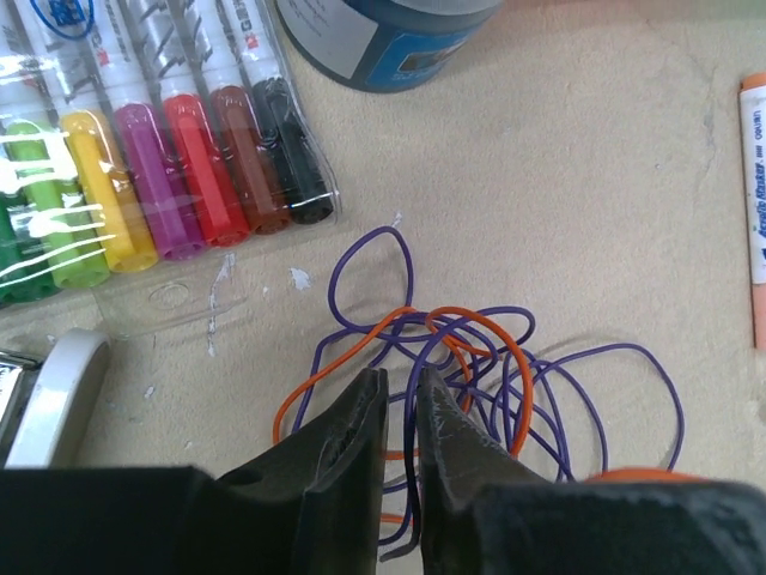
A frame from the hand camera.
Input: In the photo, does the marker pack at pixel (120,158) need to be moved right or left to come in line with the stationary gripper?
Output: right
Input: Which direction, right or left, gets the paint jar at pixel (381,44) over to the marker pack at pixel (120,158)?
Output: left
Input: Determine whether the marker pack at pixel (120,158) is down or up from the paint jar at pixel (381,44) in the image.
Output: down
